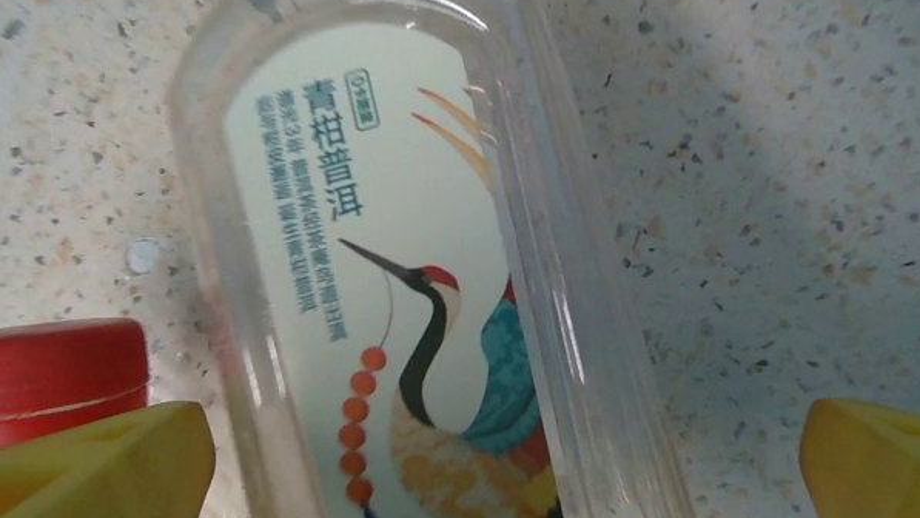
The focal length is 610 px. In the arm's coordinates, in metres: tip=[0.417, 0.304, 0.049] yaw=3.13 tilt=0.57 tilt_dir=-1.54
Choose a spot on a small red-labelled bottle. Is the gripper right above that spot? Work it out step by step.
Small red-labelled bottle: pixel (77, 372)
Where the gripper would land: (504, 432)
Gap right in the image ≈ -0.067 m
Gap up in the image ≈ 0.009 m
Image right, in the arm's axes = (cos(yaw), sin(yaw)) = (cos(3.13), sin(3.13)) = (-1.000, 0.012)
Image up, in the arm's axes = (-sin(yaw), cos(yaw)) = (-0.012, -1.000)
Move = gap right * image right + gap up * image up = -0.067 * (-1.000, 0.012) + 0.009 * (-0.012, -1.000) = (0.067, -0.010) m
Goal = tip + move = (0.417, 0.304) + (0.067, -0.010) = (0.484, 0.294) m
Length of the move = sqrt(0.067^2 + (-0.010)^2) = 0.068 m
Lined up (within 0.02 m)? 0.068 >= 0.02, so no
